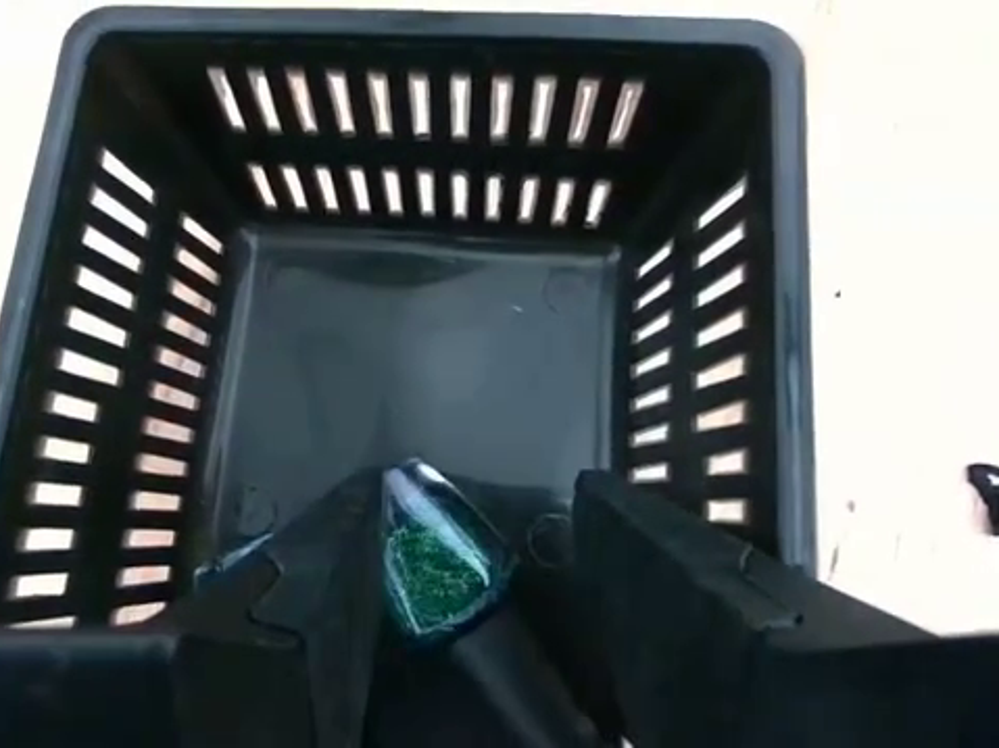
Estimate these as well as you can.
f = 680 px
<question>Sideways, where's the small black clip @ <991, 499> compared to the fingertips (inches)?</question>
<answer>right 4 inches</answer>
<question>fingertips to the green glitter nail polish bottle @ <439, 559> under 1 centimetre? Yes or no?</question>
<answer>no</answer>
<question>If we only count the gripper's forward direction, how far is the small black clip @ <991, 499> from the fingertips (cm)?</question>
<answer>approx. 2 centimetres</answer>
